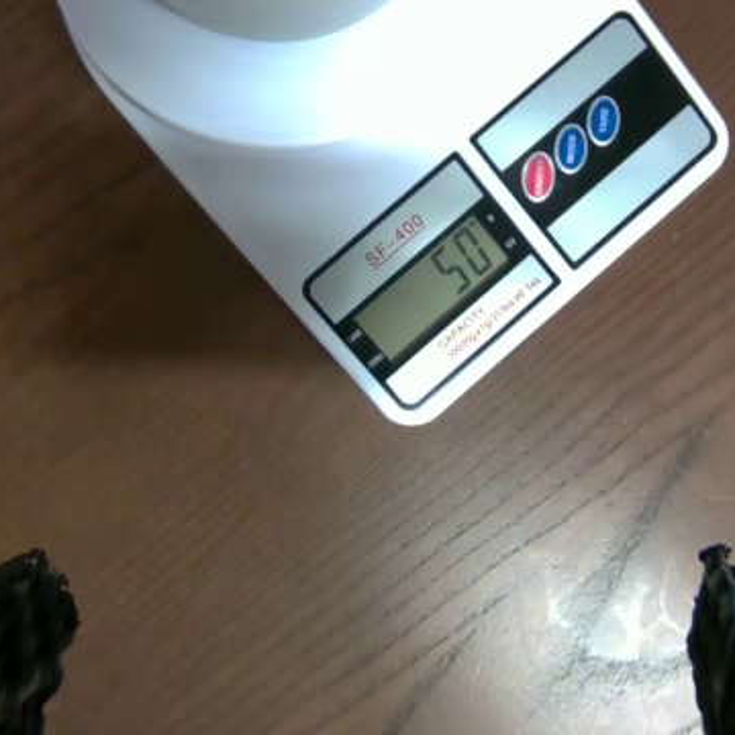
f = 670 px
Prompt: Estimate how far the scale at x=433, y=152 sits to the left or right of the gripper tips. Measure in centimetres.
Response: 1.6 cm right.

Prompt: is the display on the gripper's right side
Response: Yep.

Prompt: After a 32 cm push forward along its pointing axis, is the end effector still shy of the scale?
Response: Nope.

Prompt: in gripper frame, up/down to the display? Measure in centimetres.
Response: 0.3 cm up.

